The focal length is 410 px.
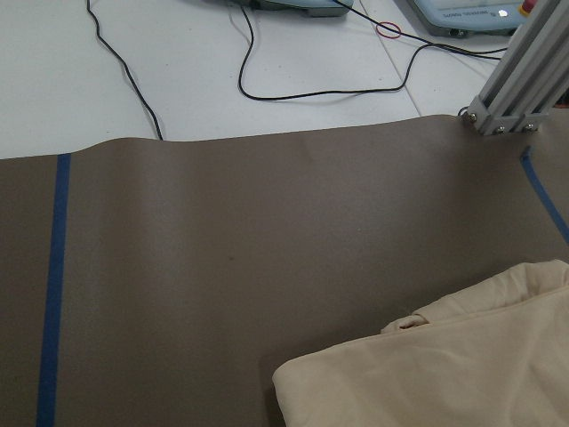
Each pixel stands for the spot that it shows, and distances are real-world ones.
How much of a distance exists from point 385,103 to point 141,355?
453mm

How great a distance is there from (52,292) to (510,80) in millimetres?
388

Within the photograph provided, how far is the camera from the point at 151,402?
246 mm

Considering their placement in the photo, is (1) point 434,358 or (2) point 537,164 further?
(2) point 537,164

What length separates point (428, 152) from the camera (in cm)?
37.8

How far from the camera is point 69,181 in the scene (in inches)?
12.71

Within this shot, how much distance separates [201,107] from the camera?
527mm

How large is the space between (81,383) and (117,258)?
0.276 ft

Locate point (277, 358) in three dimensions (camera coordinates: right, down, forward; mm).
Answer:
(-5, 92, 267)

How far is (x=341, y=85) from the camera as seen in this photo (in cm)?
57.8

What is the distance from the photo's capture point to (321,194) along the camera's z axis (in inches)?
13.44

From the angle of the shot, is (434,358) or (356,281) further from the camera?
(356,281)

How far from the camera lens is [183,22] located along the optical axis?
61.6 centimetres

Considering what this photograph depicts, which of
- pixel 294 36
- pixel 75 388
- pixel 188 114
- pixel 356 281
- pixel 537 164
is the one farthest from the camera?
pixel 294 36

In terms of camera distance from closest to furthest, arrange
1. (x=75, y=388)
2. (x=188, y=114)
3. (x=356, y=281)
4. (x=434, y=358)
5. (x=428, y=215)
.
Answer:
1. (x=75, y=388)
2. (x=434, y=358)
3. (x=356, y=281)
4. (x=428, y=215)
5. (x=188, y=114)

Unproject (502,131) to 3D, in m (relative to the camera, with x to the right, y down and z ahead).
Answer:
(0.204, -0.079, 0.387)

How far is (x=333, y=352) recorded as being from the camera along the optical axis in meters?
0.270

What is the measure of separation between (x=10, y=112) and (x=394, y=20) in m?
0.572

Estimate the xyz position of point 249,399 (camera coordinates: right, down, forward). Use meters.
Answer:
(-0.022, 0.112, 0.252)

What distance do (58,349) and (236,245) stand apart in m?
0.132

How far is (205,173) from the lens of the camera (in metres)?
0.341

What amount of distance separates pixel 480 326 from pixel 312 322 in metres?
0.119
